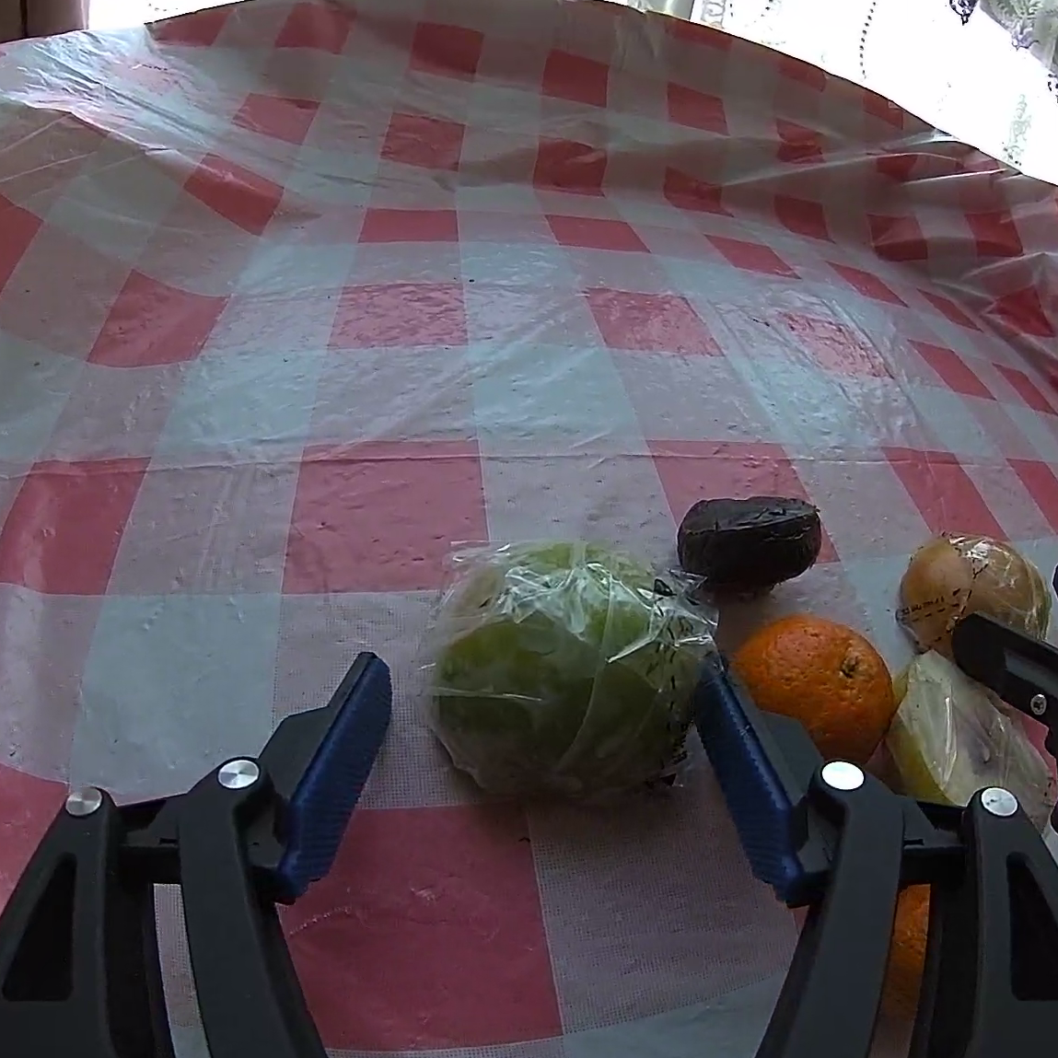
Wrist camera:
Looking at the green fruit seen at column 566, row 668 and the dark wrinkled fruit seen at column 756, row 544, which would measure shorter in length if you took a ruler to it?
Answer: The dark wrinkled fruit
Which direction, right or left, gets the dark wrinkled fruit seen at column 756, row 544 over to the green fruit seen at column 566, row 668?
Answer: Left
